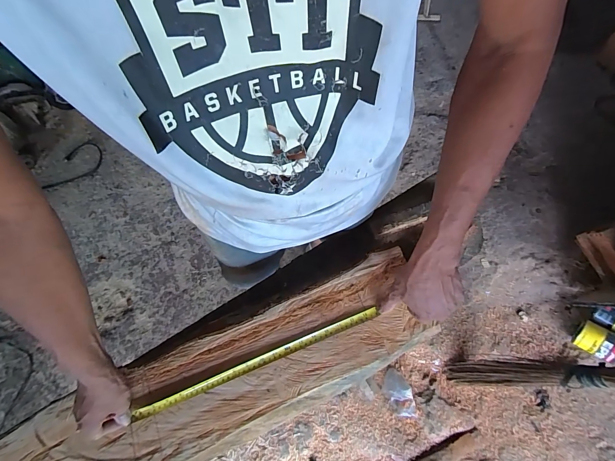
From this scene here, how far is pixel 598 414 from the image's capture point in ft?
3.466

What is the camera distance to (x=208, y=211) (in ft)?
1.496

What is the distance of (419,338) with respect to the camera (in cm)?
54.9

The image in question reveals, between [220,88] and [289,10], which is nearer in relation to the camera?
[289,10]

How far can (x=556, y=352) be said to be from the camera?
1.172m

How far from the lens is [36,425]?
0.534 metres

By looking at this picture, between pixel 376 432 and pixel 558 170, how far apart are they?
4.621 ft

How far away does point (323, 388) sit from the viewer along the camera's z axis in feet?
1.721

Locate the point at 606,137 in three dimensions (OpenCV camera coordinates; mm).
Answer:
(1300, -403, 1330)

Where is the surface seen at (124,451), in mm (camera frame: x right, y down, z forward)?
(-309, 374, 516)

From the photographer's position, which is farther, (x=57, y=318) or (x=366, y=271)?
(x=366, y=271)

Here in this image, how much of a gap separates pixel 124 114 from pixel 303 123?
142 millimetres

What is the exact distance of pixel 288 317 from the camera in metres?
0.569

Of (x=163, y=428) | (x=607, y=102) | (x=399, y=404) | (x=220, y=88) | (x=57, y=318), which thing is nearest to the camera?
(x=220, y=88)

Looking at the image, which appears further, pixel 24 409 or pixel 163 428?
pixel 24 409

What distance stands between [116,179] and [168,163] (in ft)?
5.040

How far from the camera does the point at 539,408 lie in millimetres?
1079

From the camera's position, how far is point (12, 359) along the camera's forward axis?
1.228m

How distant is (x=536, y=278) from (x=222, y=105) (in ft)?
4.735

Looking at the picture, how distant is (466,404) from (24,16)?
1407 millimetres

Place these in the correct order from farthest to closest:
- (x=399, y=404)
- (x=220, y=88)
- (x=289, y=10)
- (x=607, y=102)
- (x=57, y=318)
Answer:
1. (x=607, y=102)
2. (x=399, y=404)
3. (x=57, y=318)
4. (x=220, y=88)
5. (x=289, y=10)

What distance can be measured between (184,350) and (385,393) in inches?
33.74

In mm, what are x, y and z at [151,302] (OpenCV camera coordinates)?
(-663, 306, 1300)
